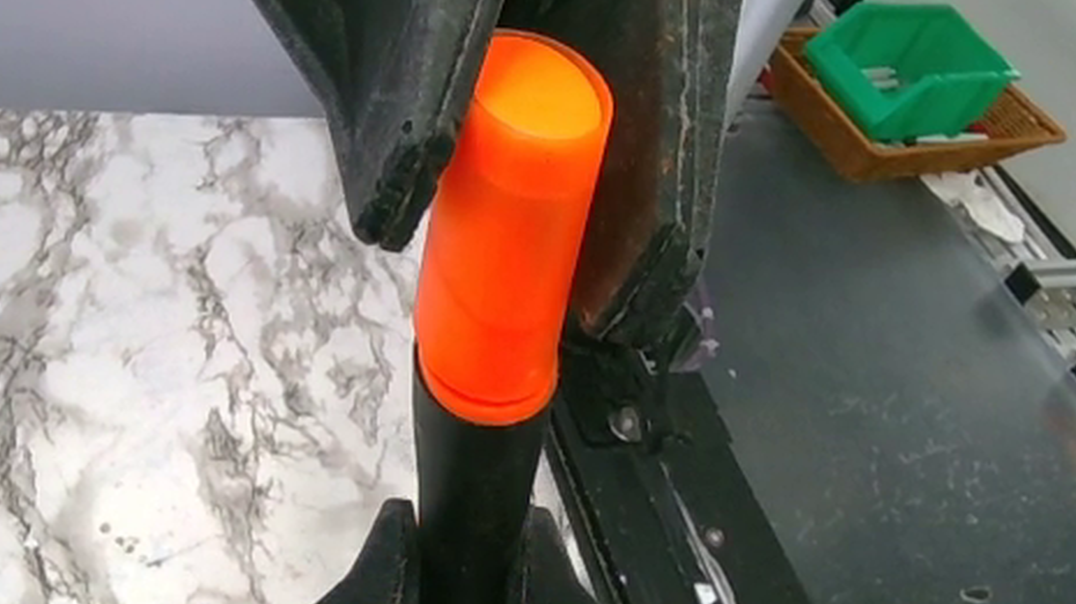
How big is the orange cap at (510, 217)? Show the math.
Real span ≈ 4.0 cm
Endpoints: (468, 418), (548, 40)
Apparent span = √((548 - 468)² + (418 - 40)²) = 386 px
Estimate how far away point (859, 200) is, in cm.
89.4
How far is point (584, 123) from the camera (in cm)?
8.1
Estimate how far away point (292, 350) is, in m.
0.61
